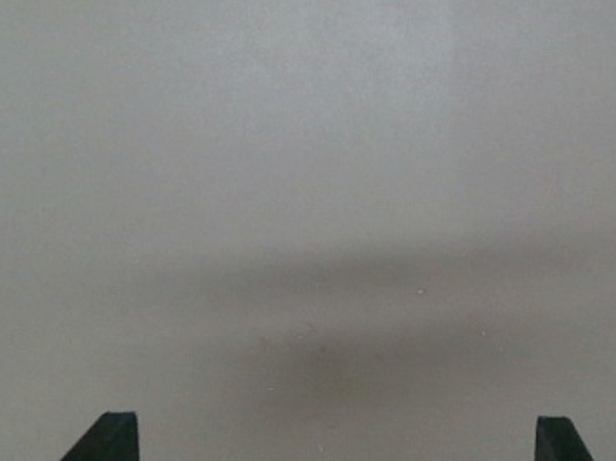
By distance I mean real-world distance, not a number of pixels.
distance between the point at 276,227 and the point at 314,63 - 5.1 inches
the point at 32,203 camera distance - 21.4 inches
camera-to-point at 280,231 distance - 20.8 inches
